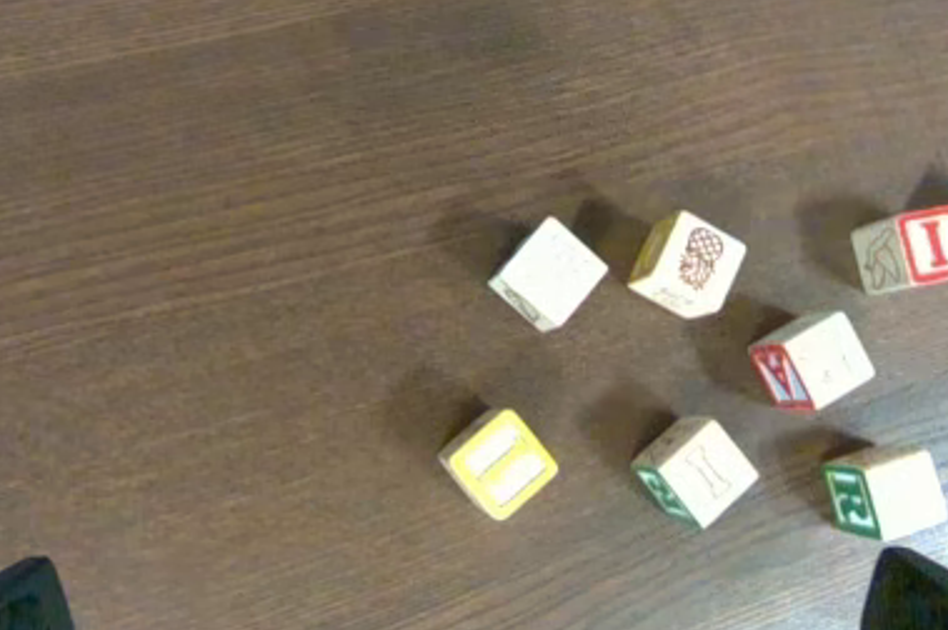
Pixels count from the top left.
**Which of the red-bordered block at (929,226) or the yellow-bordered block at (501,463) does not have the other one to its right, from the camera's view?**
the red-bordered block

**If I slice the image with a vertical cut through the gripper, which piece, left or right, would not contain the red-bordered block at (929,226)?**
left

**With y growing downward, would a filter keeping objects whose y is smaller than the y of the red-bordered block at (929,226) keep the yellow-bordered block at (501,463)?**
no

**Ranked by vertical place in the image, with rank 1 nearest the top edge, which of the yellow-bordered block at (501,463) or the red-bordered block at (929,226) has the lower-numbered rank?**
the red-bordered block

